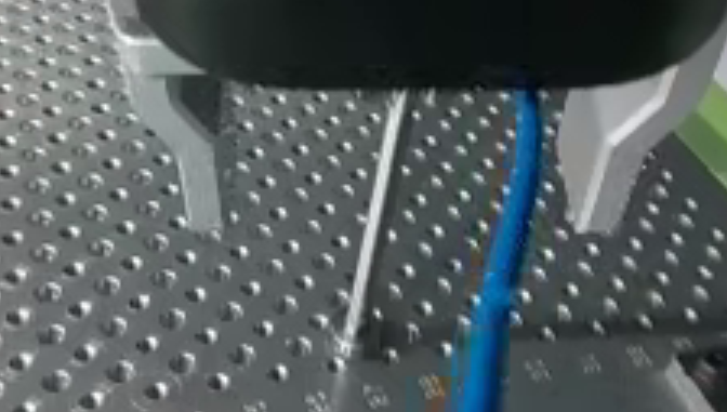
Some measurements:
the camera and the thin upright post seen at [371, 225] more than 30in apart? no
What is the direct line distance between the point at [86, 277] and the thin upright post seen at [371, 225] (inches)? 4.4in
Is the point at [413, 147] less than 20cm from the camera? no
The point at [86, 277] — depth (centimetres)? 34.7cm
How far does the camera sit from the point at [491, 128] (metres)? 0.459m
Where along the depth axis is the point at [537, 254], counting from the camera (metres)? 0.393m
